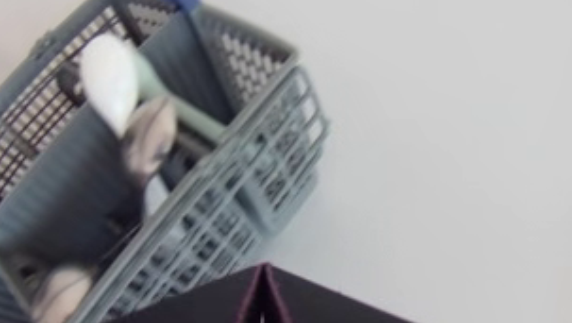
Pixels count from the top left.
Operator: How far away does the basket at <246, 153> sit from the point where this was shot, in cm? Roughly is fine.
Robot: About 19 cm from the camera.
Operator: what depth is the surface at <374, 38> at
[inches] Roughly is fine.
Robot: Depth: 13 in.
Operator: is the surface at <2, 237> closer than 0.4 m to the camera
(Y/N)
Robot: Y
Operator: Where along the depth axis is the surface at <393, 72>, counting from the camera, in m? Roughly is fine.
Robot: The surface at <393, 72> sits about 0.31 m away.
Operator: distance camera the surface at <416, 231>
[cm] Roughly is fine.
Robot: Estimated at 25 cm.
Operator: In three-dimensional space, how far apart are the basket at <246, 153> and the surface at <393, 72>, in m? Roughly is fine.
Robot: Just about 0.17 m.
